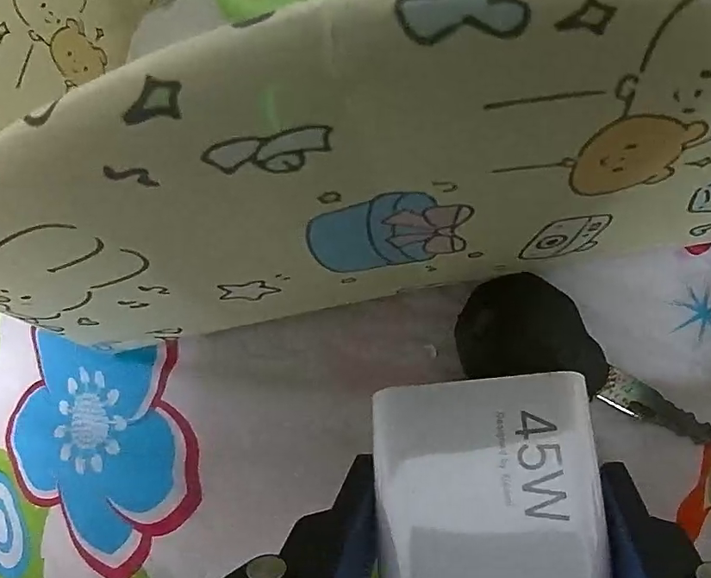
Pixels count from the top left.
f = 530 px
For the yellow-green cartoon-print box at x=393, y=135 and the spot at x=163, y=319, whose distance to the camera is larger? The spot at x=163, y=319
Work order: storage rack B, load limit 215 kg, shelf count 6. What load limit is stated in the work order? 215 kg
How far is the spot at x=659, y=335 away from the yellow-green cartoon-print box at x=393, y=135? 9.9cm
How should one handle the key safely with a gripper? Grasp it gently by its black head and lift it slowly so that it does not slip.
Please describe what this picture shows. A gripper holds a white block marked "45W" above a floral-patterned surface, near a metal key with a black head and a pale yellow-green item printed with cartoon drawings.
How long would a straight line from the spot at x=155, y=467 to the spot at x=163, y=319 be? 5.0cm
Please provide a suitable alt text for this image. White 45W block held in a gripper beside a key and a cartoon-print item on floral fabric.
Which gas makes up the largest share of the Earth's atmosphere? Nitrogen
